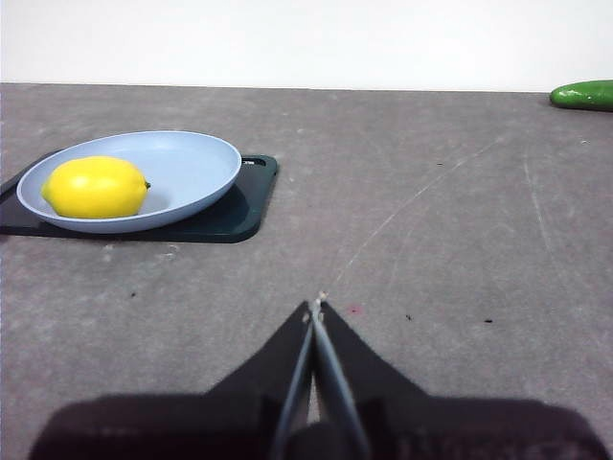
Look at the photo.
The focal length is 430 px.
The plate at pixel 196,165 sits 45.9 cm from the camera.
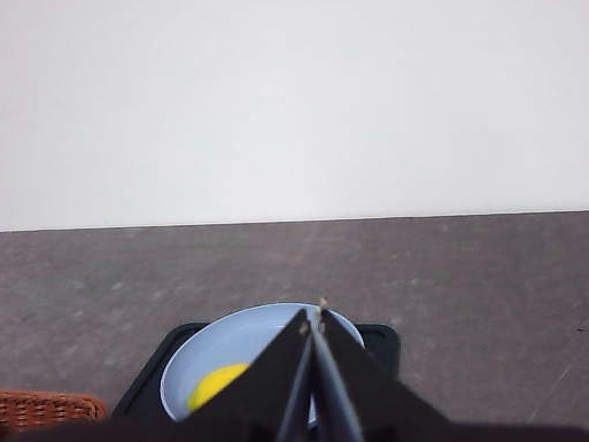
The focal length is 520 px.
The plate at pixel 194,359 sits 53.6 cm from the camera.
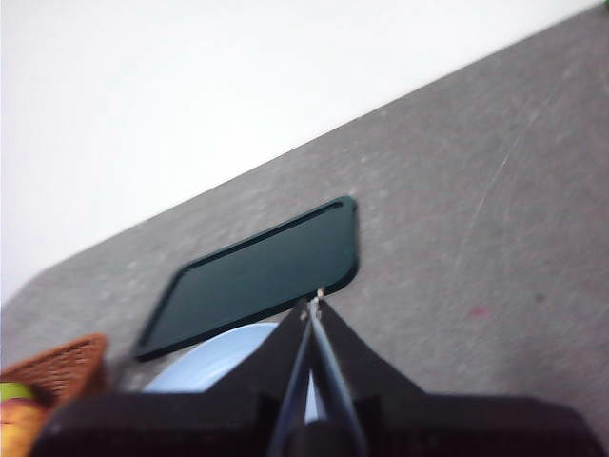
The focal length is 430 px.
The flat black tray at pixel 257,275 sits 46.5 cm from the camera.
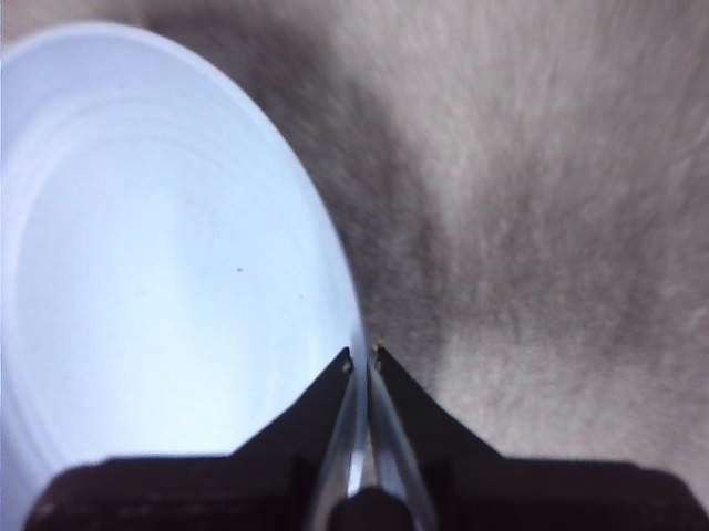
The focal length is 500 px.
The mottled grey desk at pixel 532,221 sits 13.7 cm from the camera.
